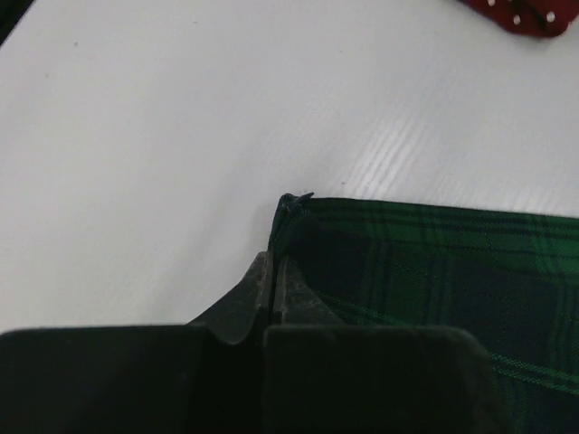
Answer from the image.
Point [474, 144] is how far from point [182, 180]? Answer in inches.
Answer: Around 5.8 inches, point to point.
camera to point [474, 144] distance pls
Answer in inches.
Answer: About 6.8 inches from the camera.
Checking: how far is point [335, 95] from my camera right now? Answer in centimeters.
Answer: Its depth is about 18.0 centimeters.
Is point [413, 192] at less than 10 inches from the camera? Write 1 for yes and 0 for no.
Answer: 1
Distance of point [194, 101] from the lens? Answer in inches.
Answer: Depth: 7.3 inches.
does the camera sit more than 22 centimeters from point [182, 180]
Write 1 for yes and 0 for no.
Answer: 0
